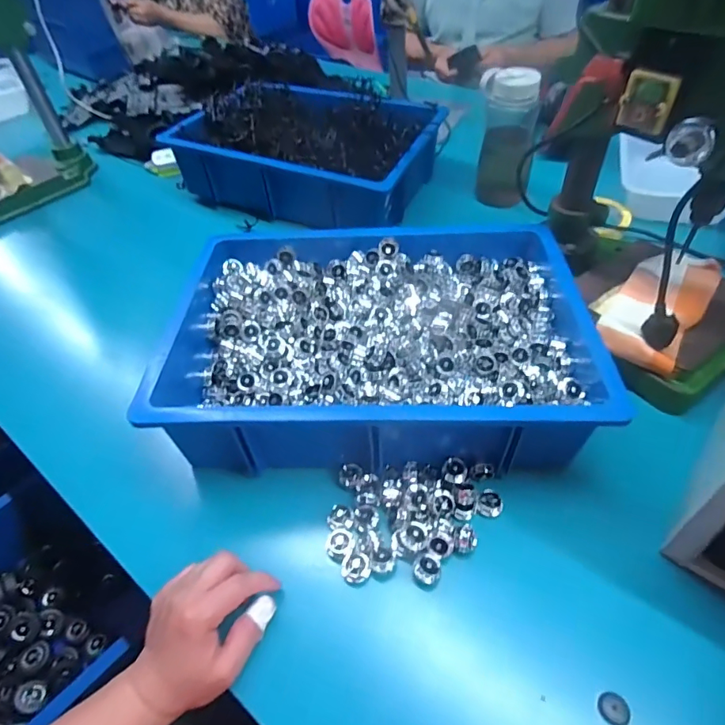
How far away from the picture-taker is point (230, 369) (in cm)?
55.2

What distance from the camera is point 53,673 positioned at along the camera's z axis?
0.604 m

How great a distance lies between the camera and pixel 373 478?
0.474 m

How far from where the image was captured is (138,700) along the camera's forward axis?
13.96 inches

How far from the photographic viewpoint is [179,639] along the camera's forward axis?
0.360 m

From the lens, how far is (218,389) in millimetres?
551

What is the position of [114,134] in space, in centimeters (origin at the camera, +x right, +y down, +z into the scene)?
(-61.9, -57.0, 117.0)

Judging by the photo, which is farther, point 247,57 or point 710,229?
point 247,57

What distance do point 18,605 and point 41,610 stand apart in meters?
0.038

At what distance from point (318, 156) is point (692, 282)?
57.9 centimetres

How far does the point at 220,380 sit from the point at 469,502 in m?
0.310

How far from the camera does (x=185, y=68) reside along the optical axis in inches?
44.21

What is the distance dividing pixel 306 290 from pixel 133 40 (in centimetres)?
165.2

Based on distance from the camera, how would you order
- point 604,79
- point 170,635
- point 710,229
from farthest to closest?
point 710,229
point 604,79
point 170,635

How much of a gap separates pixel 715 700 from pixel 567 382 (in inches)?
10.96

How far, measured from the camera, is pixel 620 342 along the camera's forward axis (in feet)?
1.757

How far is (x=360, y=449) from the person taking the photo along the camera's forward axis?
49.5 centimetres

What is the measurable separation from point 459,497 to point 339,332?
0.228 meters

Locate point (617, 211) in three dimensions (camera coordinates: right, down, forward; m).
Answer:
(0.433, -0.256, 0.796)

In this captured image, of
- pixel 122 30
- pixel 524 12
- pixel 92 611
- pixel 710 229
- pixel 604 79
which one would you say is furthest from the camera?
pixel 122 30

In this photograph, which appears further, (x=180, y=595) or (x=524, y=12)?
(x=524, y=12)

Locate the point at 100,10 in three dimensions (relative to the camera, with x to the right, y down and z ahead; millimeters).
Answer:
(-836, -1121, 1496)
